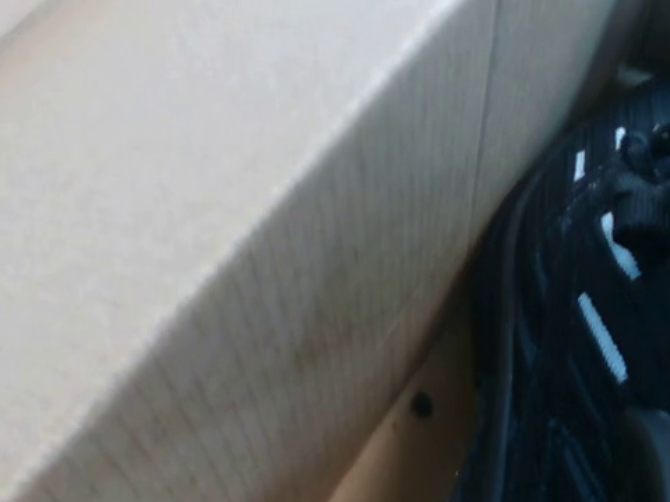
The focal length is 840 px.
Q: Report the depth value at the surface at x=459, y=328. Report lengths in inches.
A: 10.2
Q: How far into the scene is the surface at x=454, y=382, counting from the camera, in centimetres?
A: 25.0
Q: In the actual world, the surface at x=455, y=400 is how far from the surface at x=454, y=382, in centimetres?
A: 0.6
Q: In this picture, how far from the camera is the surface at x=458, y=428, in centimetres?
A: 24.2
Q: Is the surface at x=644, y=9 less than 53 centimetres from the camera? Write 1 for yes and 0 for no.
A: 1
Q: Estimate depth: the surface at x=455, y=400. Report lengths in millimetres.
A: 247
